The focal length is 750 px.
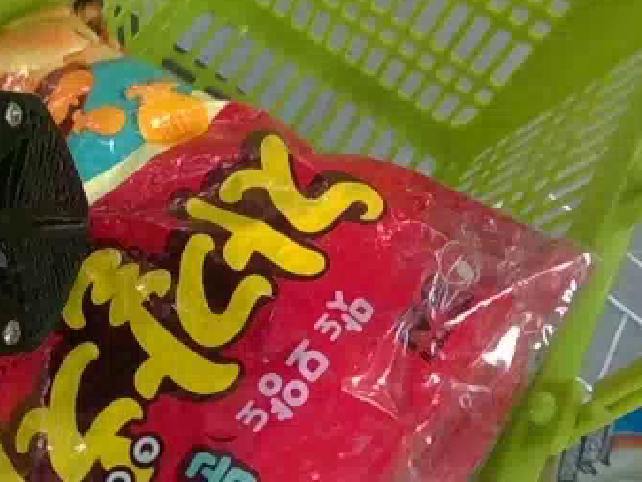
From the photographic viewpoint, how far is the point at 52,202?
160 mm

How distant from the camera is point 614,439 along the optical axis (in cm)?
40.8

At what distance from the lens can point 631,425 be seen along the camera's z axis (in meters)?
0.412

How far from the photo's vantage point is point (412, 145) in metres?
0.443
